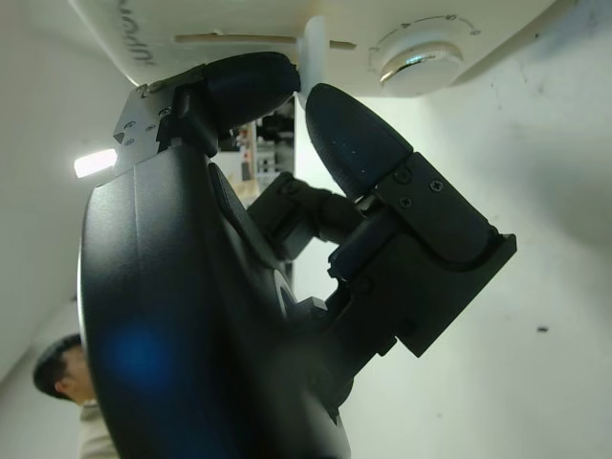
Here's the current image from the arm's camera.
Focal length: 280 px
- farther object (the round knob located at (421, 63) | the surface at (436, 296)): the round knob located at (421, 63)
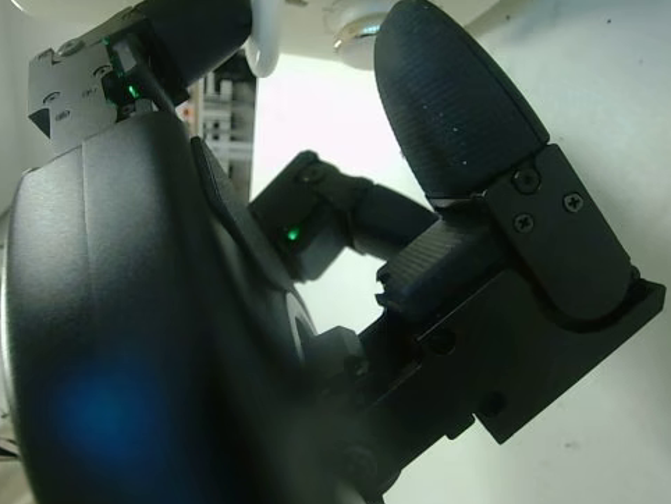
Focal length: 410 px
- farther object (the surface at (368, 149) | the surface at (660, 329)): the surface at (368, 149)
